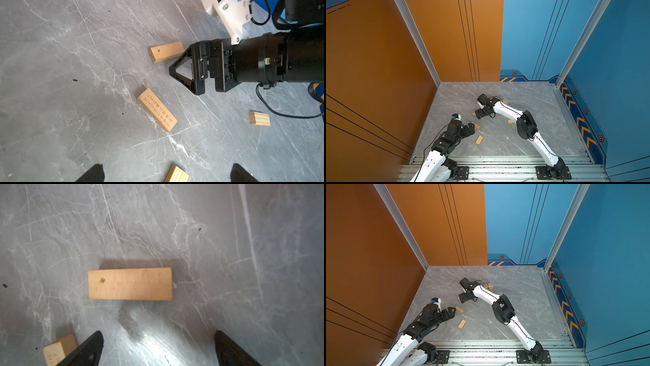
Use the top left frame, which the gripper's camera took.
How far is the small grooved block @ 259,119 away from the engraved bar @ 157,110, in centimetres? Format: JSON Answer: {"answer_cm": 27.5}
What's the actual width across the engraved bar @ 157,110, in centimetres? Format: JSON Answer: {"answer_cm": 2.7}
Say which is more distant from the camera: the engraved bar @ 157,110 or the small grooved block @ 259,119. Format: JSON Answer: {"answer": "small grooved block"}
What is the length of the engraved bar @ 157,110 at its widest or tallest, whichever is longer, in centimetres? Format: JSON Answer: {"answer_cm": 7.5}
